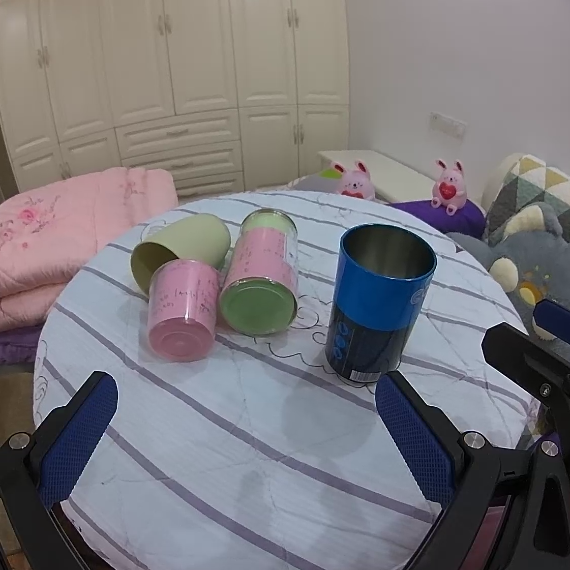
If this photo were flipped vertically, top to bottom, would the blue-and-black cup at column 377, row 260 be on the right or left side of the pale green cup at column 201, row 237?
right
Taking x as the pixel column, increasing rightward, which object would argmin over x return: the pink cup at column 184, row 287 or the blue-and-black cup at column 377, row 260?
the pink cup
